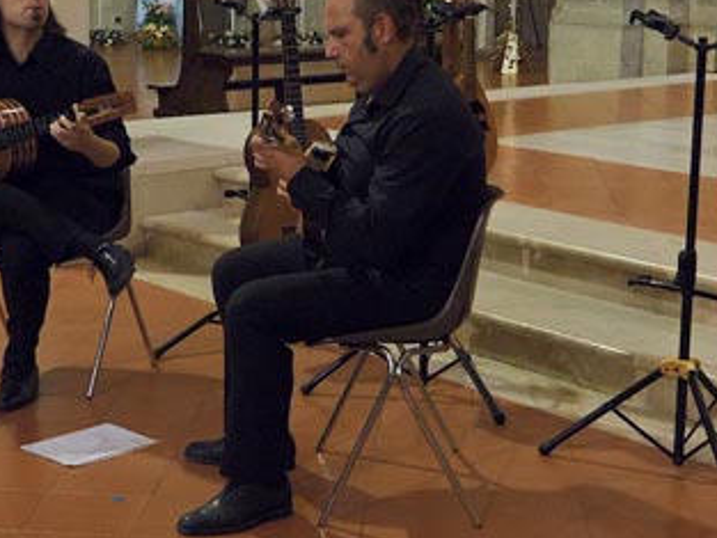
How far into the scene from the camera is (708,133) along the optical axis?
8466mm

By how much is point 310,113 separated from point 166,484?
442 centimetres

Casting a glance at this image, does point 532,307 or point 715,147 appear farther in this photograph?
point 715,147

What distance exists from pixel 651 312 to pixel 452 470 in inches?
58.2

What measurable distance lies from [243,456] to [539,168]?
3765 mm

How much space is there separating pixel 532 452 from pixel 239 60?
5.06m

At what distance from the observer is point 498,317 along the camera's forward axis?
5221mm

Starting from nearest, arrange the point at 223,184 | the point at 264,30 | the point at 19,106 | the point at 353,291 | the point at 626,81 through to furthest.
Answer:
the point at 353,291 → the point at 19,106 → the point at 223,184 → the point at 626,81 → the point at 264,30

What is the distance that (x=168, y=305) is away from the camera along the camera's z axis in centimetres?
590

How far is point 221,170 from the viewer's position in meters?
6.92

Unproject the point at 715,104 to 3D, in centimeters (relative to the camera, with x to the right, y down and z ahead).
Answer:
(223, -103, 990)

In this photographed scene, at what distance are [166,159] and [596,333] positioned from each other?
252 centimetres

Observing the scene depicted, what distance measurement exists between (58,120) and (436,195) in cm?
139

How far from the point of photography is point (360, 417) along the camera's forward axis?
15.3ft

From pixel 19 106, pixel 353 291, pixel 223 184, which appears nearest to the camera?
pixel 353 291

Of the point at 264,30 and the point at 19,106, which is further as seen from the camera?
the point at 264,30

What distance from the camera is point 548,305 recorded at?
537 centimetres

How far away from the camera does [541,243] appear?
221 inches

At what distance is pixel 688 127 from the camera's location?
8.77m

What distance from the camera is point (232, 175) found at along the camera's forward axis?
22.7 feet

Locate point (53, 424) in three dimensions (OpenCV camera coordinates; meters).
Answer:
(-0.89, 0.46, 4.54)

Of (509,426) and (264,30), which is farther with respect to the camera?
(264,30)

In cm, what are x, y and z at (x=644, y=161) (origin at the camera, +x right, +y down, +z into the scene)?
(136, -51, 751)
